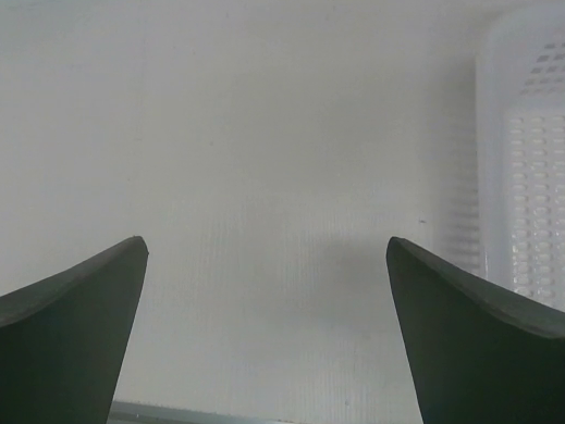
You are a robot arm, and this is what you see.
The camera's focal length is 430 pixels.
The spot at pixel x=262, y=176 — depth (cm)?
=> approximately 41.5 cm
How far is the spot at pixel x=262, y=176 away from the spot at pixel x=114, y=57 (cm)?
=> approximately 22.7 cm
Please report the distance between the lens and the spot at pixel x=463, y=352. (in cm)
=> approximately 9.4 cm
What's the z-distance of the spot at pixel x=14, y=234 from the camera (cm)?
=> approximately 47.4 cm
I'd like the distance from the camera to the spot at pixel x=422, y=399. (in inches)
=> approximately 4.7 in
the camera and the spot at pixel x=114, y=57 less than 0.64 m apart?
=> yes
